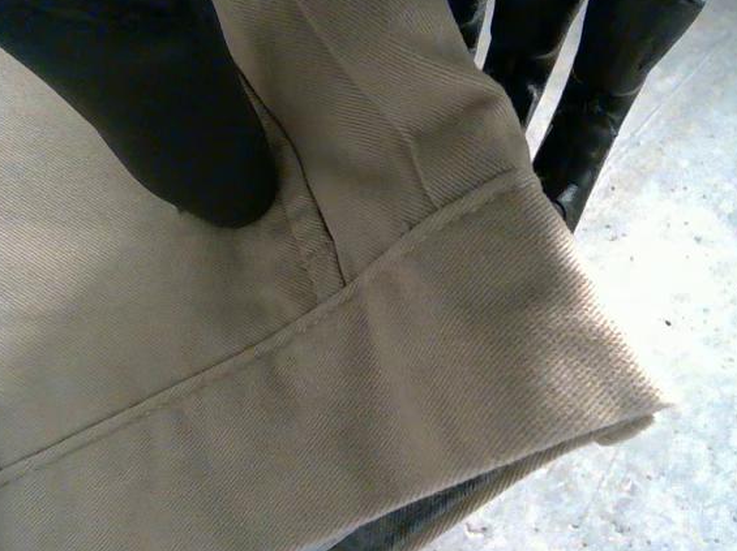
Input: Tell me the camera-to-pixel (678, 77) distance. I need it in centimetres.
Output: 95.5 centimeters
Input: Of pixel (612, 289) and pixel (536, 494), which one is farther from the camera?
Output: pixel (612, 289)
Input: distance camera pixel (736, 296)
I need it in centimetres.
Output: 72.4 centimeters
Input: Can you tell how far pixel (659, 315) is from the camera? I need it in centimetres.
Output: 72.8 centimeters
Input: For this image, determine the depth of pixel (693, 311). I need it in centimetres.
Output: 72.2 centimeters
